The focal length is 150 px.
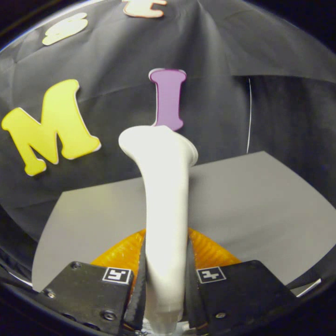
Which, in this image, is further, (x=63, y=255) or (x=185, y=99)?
(x=185, y=99)

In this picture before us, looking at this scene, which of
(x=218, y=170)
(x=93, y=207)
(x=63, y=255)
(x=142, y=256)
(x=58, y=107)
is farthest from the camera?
(x=58, y=107)

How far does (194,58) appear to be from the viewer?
0.41 meters

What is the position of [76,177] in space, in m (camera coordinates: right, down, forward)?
(-0.372, 0.043, 0.528)

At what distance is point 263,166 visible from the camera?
0.943 feet

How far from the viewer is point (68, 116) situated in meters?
0.40

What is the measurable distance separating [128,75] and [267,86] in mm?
479

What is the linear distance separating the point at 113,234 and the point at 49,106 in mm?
514

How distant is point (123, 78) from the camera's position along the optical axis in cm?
40.4

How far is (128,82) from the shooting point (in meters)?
0.42

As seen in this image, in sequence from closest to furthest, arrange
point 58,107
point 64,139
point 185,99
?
point 58,107
point 64,139
point 185,99

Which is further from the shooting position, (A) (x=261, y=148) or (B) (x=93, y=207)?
(A) (x=261, y=148)

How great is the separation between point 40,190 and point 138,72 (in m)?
0.69

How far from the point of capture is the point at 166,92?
47.4cm

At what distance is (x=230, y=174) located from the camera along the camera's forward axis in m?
0.28

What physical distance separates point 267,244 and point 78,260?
0.836 feet

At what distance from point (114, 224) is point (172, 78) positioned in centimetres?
53.3

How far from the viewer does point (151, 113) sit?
0.51 m

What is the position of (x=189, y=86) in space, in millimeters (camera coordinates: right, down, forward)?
(81, -348, 479)

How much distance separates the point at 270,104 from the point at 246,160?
11.64 inches

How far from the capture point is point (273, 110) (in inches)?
15.19

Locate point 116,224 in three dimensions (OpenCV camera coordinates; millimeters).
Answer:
(-81, 100, 210)

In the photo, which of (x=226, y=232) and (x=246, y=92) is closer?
(x=226, y=232)
